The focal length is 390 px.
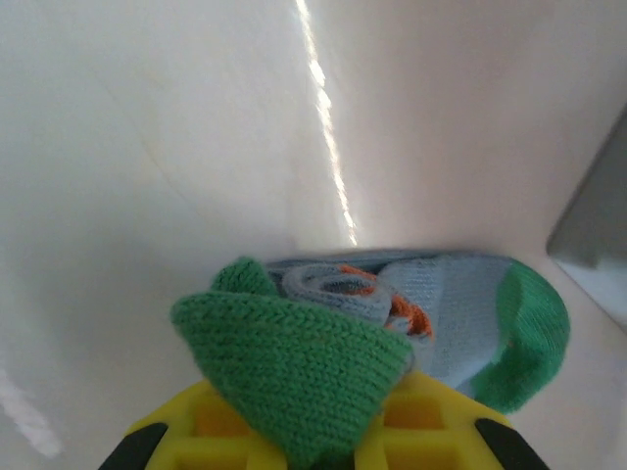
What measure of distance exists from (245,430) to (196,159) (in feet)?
0.202

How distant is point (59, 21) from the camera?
2.92 inches

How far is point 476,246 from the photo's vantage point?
15.6cm

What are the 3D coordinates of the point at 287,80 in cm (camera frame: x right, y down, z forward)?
(-0.7, -4.0, 9.9)

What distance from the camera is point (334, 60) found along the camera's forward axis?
0.340 feet

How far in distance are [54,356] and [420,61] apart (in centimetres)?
12.8

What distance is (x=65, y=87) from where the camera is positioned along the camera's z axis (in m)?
0.077

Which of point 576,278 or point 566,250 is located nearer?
point 566,250

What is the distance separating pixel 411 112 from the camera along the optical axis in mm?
121

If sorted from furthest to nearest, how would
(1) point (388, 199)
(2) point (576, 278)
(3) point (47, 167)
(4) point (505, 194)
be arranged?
(2) point (576, 278), (4) point (505, 194), (1) point (388, 199), (3) point (47, 167)

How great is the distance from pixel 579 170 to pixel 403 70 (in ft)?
0.375

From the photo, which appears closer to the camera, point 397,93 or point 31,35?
point 31,35

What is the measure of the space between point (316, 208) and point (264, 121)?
1.15 inches

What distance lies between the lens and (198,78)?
89 millimetres

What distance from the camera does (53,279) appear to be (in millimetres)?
86

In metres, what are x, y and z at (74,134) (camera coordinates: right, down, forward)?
(-0.050, -0.021, 0.080)

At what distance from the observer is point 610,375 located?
0.879 feet

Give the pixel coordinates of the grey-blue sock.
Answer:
[430, 309]
